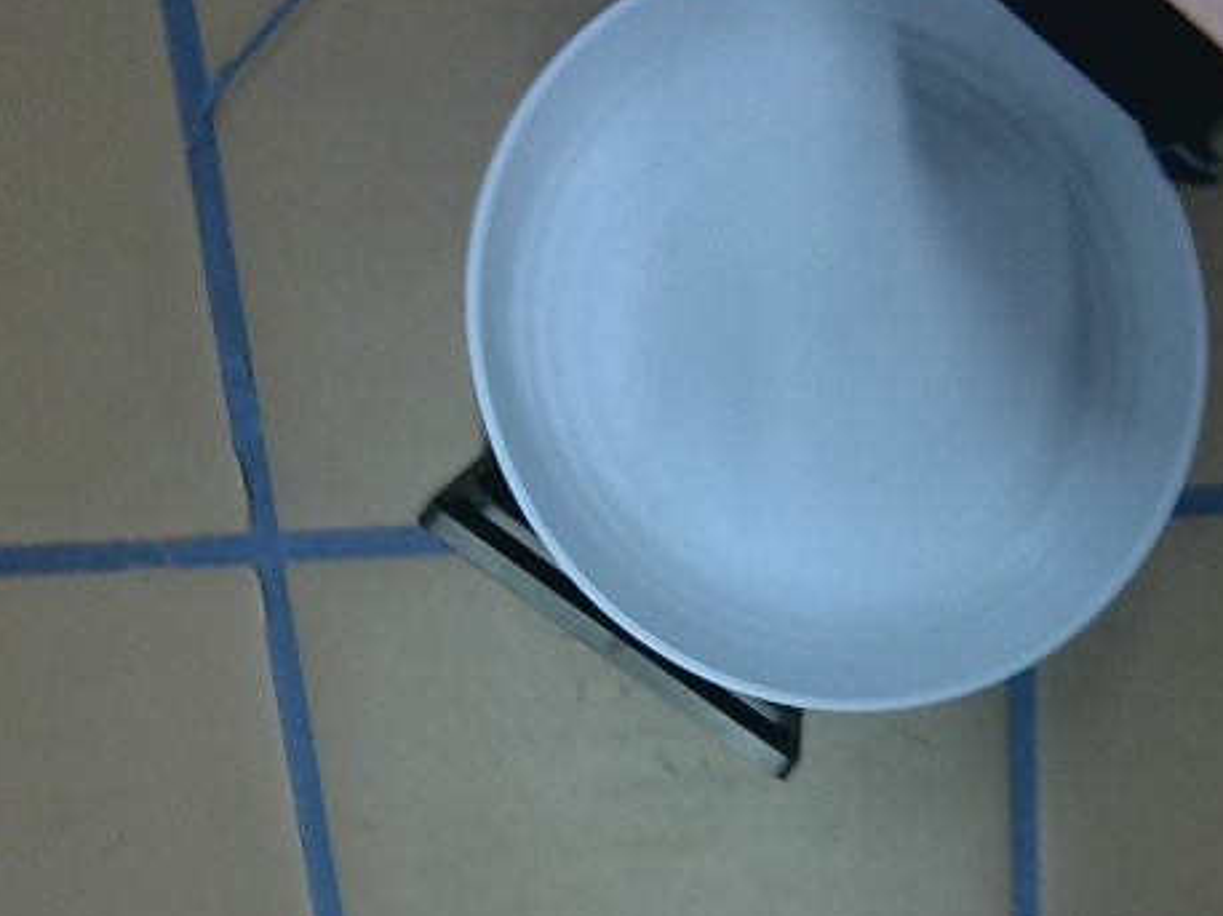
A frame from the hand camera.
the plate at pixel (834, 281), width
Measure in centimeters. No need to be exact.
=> 20 cm.
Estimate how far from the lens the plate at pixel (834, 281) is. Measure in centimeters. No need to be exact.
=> 37 cm.
